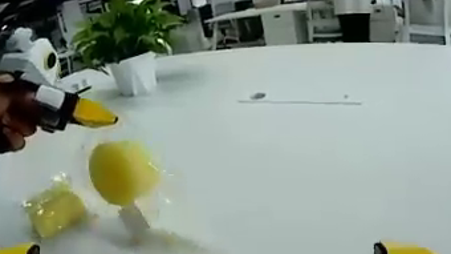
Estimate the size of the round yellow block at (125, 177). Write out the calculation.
Actual size ≈ 7.3 cm
Edge pixels: (103, 142), (139, 198)
Size in pixels = √((139 − 103)² + (198 − 142)²) = 67 px
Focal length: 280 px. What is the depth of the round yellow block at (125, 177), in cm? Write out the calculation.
Distance = focal length × actual size / size in pixels = 280 × 7.3 / 67 = 30.5 cm
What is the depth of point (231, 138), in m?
0.51
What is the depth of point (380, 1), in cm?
231.0
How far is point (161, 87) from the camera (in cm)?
94.1
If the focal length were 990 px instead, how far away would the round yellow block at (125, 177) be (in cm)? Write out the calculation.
Distance = focal length × actual size / size in pixels = 990 × 7.3 / 67 = 107.9 cm
